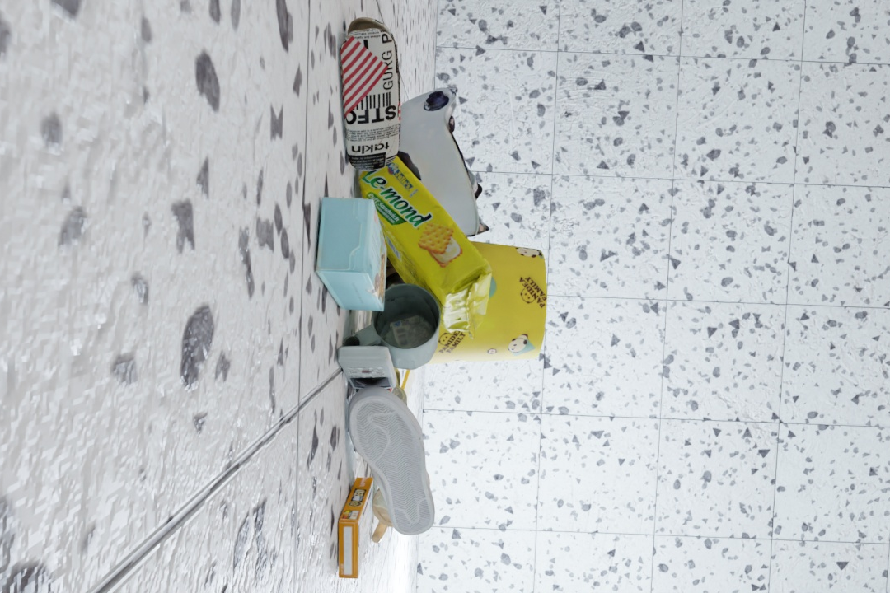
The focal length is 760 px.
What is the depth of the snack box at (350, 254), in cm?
78.1
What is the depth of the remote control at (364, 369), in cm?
91.0
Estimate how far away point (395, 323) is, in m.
0.900
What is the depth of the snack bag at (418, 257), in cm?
96.5
